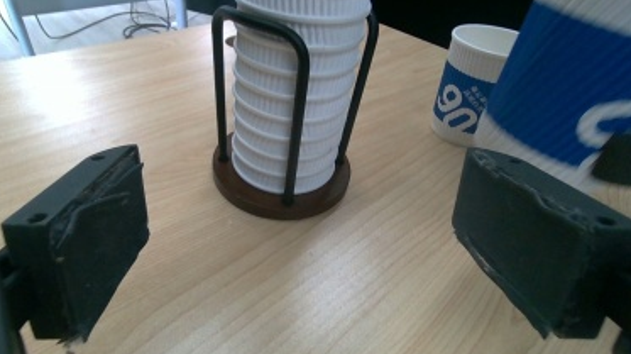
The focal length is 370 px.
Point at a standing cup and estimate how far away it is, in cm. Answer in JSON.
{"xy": [474, 85], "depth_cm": 30.8}
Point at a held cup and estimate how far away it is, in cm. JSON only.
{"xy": [579, 75], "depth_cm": 13.7}
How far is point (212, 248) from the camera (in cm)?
23.3
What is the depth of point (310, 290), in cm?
21.6
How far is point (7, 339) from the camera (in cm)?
4.9
